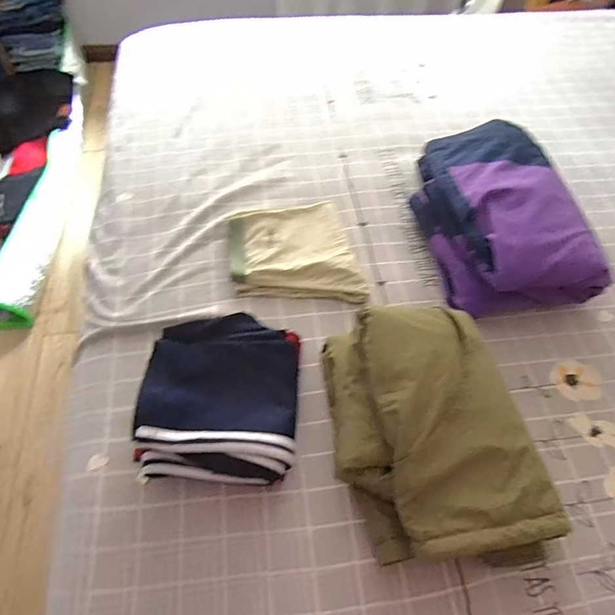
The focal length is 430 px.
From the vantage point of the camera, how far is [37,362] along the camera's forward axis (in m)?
1.335

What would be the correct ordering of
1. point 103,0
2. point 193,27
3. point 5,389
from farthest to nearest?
point 103,0, point 193,27, point 5,389

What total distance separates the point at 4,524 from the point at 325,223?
1105 millimetres

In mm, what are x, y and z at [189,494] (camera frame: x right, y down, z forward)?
(-167, 263, 608)

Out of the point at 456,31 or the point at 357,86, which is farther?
the point at 456,31

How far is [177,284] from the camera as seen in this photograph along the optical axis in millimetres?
790

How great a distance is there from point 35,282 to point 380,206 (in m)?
1.154

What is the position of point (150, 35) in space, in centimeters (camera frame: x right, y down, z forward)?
(-50.9, -88.0, 139.8)

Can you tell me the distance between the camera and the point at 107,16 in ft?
6.609

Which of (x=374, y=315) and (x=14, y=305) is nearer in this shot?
(x=374, y=315)

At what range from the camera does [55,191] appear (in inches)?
61.80

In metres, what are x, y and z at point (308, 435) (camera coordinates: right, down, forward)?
(0.001, 0.191, 0.646)

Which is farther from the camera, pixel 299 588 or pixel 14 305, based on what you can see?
pixel 14 305

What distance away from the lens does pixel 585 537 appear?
60.2 cm

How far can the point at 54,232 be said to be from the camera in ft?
5.020

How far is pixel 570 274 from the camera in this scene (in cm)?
71.3

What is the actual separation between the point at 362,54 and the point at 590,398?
1.165 meters

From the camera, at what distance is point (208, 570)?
1.861 feet

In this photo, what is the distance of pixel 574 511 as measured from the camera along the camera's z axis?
0.620 meters

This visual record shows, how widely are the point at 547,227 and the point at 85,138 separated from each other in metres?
1.877

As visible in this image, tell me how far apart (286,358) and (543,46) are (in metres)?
1.306

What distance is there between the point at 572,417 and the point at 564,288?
212mm

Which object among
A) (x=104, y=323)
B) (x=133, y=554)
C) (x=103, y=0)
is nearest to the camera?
(x=133, y=554)
